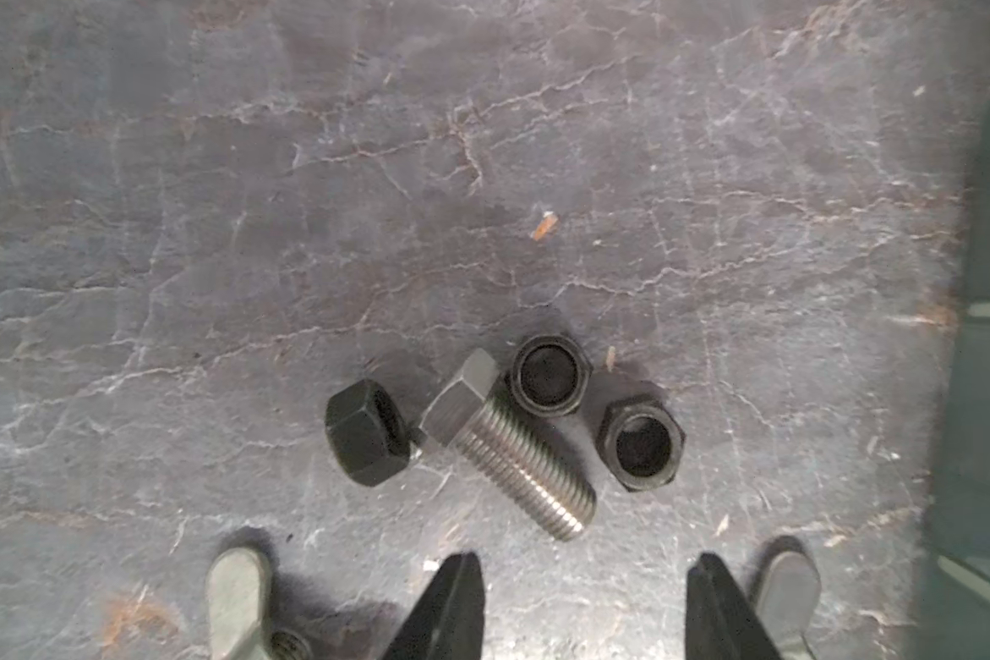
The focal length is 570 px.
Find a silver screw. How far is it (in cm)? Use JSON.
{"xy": [468, 419], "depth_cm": 13.1}
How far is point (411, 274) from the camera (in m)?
0.155
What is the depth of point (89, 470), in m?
0.144
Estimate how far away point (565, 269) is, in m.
0.159
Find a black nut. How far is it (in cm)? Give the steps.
Location: (367, 429)
Endpoints: (342, 390), (391, 477)
Span in the image = sqrt((391 - 342)**2 + (477 - 390)**2) = 100 px
True span ~ 2.3 cm
Depth = focal length * true span / span in the image = 570 * 2.3 / 100 = 13.1 cm
